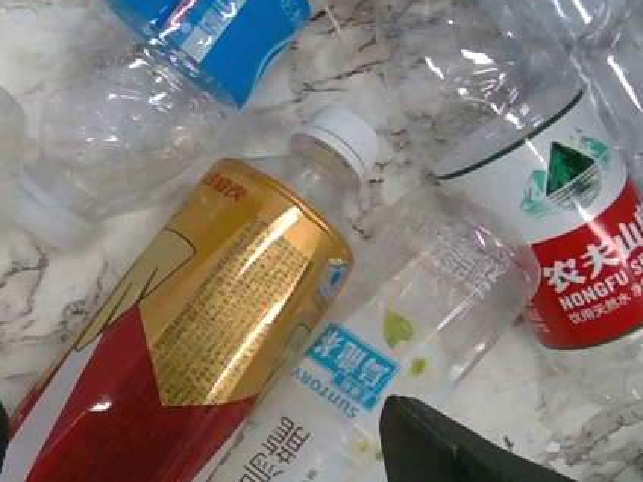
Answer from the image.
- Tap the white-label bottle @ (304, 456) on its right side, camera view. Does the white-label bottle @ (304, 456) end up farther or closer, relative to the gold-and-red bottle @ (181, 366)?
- closer
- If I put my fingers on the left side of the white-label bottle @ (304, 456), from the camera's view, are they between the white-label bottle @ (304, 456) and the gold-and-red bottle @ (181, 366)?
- yes
